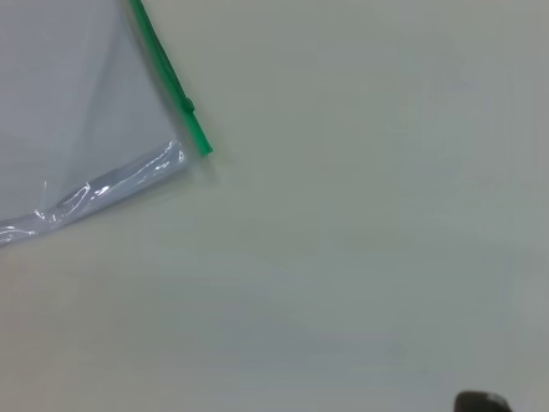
The slider at column 187, row 105 appears at a camera distance of 61 centimetres.
The point at column 473, row 166 appears at a camera distance of 57 centimetres.
The zipper at column 148, row 37 appears at a camera distance of 65 centimetres.
The bag at column 31, row 95 appears at a camera distance of 62 centimetres.
The point at column 36, row 393 appears at a camera distance of 49 centimetres.
